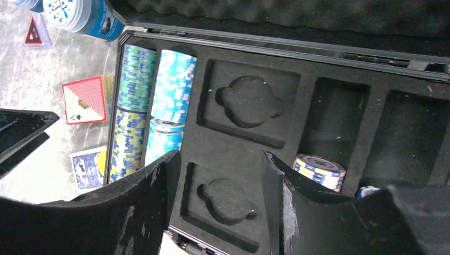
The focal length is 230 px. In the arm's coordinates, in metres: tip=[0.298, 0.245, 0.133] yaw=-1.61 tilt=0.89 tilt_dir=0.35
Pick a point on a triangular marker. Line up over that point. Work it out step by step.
Triangular marker: at (36, 39)
Where the gripper would land: (255, 142)
Error right in the image ≈ -0.406 m
Error up in the image ≈ 0.150 m
Image right, in the arm's axes = (cos(yaw), sin(yaw)) = (cos(-1.61), sin(-1.61)) = (-0.039, -0.999)
Image up, in the arm's axes = (-sin(yaw), cos(yaw)) = (0.999, -0.039)
Move = error right × image right + error up × image up = -0.406 × (-0.039, -0.999) + 0.150 × (0.999, -0.039) = (0.166, 0.400) m
Target = tip + move = (0.298, 0.245) + (0.166, 0.400) = (0.464, 0.645) m
Distance to move = √(0.166² + 0.400²) = 0.433 m
Lined up before moving (within 0.02 m)? 0.433 ≥ 0.02, so no
